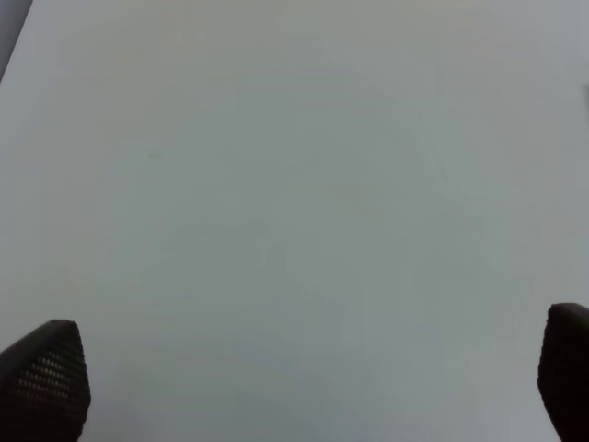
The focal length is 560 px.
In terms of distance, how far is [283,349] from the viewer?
0.37m

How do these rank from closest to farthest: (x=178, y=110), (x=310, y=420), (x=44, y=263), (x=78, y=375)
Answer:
(x=78, y=375), (x=310, y=420), (x=44, y=263), (x=178, y=110)

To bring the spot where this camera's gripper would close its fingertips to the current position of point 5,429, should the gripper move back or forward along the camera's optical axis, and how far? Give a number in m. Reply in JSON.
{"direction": "back", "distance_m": 0.029}

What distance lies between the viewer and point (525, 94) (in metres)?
0.50

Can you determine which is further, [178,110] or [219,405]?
[178,110]

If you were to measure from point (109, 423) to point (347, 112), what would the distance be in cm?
30.5

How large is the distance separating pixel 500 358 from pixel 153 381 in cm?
22.6

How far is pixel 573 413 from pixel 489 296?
11.75 inches

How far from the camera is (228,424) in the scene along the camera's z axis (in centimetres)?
34.7

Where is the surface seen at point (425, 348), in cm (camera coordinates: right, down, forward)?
(8.5, 8.4, 37.4)

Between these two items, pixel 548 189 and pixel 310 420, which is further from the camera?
pixel 548 189

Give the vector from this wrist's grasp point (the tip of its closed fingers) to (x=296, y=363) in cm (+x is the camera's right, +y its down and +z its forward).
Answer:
(-0.4, 6.4, 24.8)

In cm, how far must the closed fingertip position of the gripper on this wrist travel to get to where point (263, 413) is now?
25.0

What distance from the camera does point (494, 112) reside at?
1.599 ft

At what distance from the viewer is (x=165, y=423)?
348mm

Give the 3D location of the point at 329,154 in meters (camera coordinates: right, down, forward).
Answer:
(0.026, -0.056, 0.464)

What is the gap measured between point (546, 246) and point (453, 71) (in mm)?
189

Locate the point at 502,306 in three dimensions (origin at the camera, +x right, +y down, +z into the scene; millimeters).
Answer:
(141, 58, 391)

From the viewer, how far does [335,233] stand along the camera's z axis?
42.3 cm

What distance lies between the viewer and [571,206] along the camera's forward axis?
43.4 cm

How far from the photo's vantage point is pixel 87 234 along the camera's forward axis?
422 mm

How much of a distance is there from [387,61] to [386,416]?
0.32 meters

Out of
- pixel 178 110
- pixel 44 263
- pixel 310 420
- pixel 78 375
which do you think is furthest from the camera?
pixel 178 110

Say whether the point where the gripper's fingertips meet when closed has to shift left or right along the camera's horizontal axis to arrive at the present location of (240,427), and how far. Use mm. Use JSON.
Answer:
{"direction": "left", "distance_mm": 38}

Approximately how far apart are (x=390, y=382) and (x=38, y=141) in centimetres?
34.0

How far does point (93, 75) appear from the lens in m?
0.51

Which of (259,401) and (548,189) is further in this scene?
(548,189)
